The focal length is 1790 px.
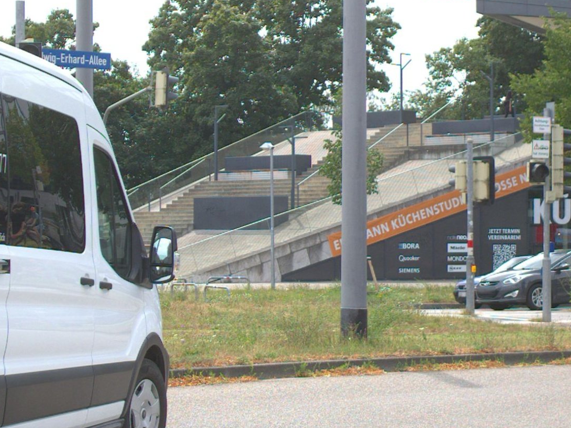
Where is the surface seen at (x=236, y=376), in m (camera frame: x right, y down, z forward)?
(-0.47, 1.54, 17.05)

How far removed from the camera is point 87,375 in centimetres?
983

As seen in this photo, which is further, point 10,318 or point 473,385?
point 473,385

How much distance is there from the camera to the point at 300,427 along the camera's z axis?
1397 cm

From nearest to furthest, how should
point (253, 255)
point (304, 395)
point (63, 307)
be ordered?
point (63, 307)
point (304, 395)
point (253, 255)

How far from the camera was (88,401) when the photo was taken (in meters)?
9.68

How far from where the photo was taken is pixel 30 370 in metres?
8.83

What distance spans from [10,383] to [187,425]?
551 cm

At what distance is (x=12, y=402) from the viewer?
8.60 meters

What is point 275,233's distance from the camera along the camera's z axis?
65.1 metres

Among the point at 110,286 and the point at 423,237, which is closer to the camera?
the point at 110,286

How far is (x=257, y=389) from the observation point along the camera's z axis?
55.6 feet

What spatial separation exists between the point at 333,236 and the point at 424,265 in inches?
149

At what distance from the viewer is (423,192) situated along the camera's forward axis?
65.8m

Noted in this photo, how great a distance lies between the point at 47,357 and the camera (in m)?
9.10

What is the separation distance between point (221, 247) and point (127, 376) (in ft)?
178

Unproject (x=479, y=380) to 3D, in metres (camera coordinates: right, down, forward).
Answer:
(1.98, 1.69, 18.35)

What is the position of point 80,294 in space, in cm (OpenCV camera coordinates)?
(-112, 43, 973)

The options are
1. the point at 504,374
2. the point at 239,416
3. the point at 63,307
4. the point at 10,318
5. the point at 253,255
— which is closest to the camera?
the point at 10,318

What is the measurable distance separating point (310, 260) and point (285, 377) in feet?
150

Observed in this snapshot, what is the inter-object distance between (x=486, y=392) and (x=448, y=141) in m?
55.3

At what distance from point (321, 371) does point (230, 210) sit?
49716 millimetres

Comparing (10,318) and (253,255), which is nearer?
(10,318)
